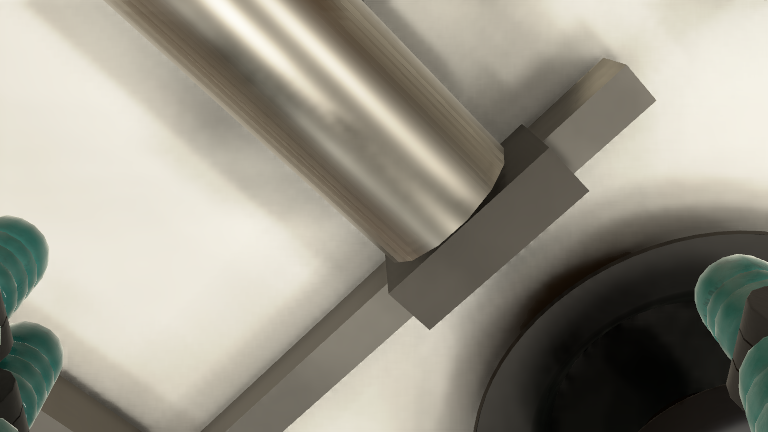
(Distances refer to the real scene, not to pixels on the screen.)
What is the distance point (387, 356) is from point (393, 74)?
132 millimetres

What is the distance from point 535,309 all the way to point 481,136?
0.098 metres

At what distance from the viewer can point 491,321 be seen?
252mm

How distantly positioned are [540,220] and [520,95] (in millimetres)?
49

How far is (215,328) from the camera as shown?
24.9 centimetres

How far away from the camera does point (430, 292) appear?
20.8 centimetres

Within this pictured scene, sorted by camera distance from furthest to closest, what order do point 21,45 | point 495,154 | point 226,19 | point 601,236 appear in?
point 601,236
point 21,45
point 495,154
point 226,19

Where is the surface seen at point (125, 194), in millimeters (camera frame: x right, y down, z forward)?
(-95, -8, 229)

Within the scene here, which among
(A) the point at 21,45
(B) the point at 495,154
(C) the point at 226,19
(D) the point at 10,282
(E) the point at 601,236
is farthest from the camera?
(E) the point at 601,236

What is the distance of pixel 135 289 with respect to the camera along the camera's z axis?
0.242 metres

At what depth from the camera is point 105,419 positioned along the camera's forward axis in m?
0.254

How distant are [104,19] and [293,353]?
0.138 metres

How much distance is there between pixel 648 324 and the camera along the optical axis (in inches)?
9.83

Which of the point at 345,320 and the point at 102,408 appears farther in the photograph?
the point at 102,408

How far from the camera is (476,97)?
22.0cm

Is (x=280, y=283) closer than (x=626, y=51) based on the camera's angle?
No

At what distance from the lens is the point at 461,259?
8.02 inches

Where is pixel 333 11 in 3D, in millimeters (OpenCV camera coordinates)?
(-13, -53, 161)

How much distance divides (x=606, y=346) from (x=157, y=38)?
0.659 feet

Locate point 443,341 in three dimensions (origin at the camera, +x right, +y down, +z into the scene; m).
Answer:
(0.024, 0.051, 0.255)

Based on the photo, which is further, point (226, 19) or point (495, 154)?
point (495, 154)

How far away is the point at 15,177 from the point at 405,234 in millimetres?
149

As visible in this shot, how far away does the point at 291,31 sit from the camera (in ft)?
0.511
